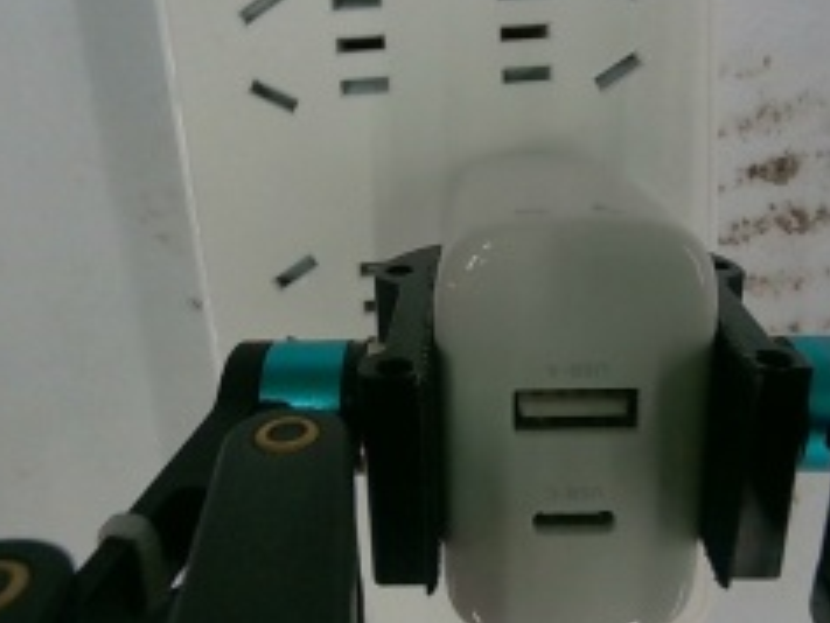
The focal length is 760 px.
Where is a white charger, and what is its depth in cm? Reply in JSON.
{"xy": [572, 274], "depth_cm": 8.0}
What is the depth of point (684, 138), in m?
0.122
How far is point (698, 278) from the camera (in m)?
0.081
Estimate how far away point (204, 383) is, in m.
0.160
